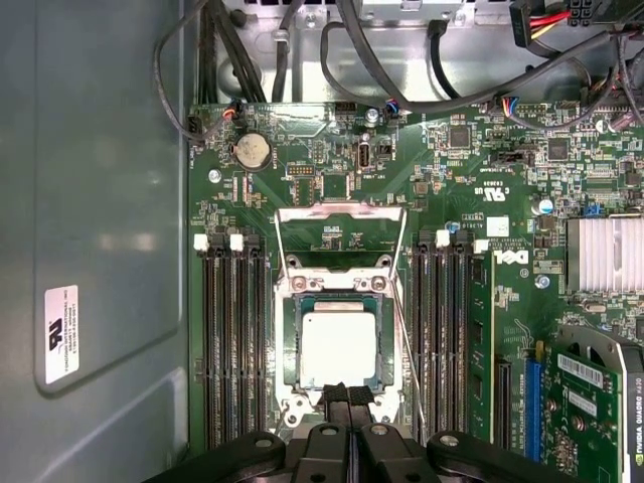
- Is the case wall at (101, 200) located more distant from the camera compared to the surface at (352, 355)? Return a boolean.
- false
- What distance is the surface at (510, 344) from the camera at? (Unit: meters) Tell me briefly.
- It's about 0.235 m away.
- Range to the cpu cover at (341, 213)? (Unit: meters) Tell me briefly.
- It's roughly 0.235 m from the lens.
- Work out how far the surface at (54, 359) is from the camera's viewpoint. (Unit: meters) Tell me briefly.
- About 0.127 m from the camera.
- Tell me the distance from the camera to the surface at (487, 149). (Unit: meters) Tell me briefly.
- Depth: 0.235 m.
